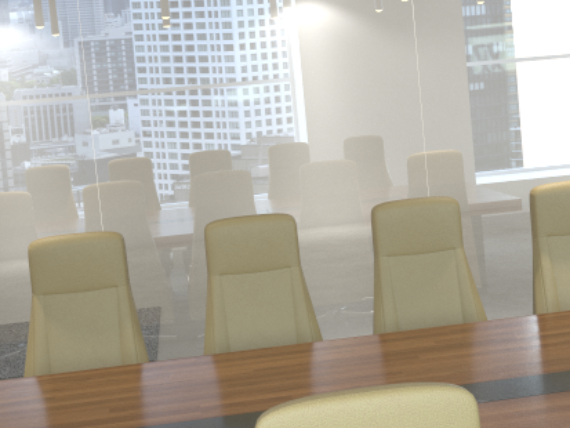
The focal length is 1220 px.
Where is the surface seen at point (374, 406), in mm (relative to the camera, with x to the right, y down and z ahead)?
(171, 365, 2320)

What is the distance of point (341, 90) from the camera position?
7.51 metres

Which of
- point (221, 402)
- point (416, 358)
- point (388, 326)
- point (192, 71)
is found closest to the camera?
point (221, 402)

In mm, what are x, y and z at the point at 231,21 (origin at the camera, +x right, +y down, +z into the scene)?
(-320, -1160, 7415)

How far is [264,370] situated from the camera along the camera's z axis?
4.84m

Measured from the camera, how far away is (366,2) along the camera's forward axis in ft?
24.5

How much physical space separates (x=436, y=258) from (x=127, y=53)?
2.54 m

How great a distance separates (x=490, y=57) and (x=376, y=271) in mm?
2304

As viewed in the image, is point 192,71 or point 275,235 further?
point 192,71

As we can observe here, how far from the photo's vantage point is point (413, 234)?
5.82 m

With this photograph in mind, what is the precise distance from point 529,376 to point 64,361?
90.1 inches

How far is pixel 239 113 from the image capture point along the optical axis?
7470 millimetres

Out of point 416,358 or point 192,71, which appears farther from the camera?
point 192,71

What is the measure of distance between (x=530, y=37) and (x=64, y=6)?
2.85m

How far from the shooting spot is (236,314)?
18.8ft

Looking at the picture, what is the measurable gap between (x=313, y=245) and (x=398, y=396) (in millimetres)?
5265

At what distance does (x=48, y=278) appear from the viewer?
18.7ft

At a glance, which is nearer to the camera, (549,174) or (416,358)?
(416,358)

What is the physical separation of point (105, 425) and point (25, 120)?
346 centimetres

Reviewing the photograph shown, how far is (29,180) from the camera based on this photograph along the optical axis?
24.3 ft

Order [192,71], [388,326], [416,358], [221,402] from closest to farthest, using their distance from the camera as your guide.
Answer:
[221,402] → [416,358] → [388,326] → [192,71]

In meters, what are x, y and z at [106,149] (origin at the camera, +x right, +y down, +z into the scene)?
(-1.05, -0.38, 7.42)

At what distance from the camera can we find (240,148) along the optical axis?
24.6 ft
